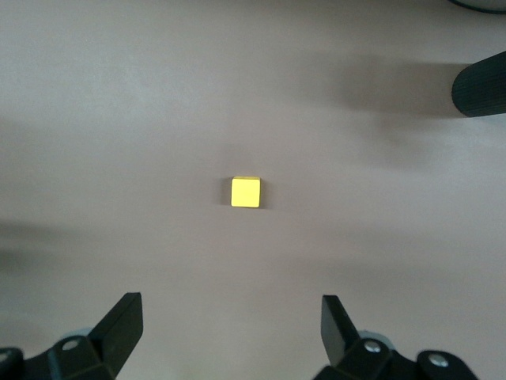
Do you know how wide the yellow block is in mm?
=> 49 mm wide.
